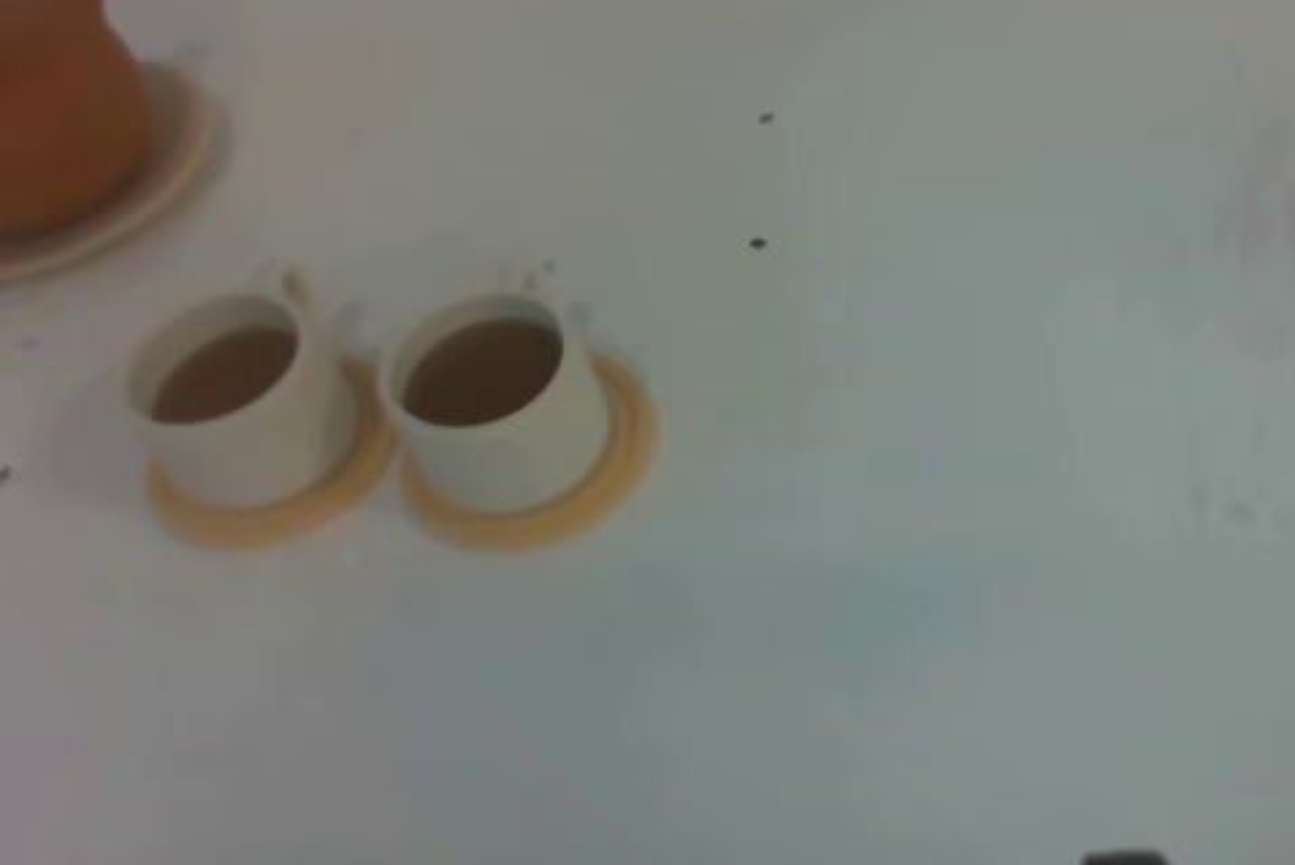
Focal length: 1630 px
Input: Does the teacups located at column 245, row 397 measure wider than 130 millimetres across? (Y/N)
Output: N
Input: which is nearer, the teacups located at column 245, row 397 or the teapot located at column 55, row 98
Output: the teacups
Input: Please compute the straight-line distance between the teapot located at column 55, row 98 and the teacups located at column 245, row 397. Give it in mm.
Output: 149 millimetres
